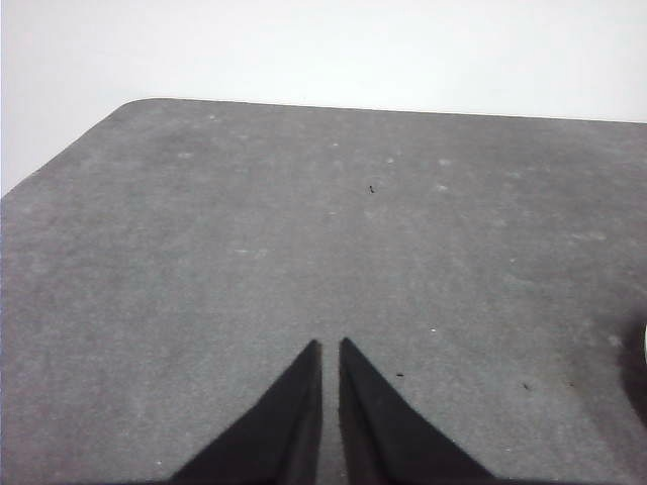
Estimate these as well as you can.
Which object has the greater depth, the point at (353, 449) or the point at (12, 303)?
The point at (12, 303).
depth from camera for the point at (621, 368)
28.2 cm.
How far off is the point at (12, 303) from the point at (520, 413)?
32.1 cm.
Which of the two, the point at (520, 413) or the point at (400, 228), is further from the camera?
The point at (400, 228).
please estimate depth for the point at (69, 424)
23.1 cm.
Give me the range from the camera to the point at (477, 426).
24.2 cm.
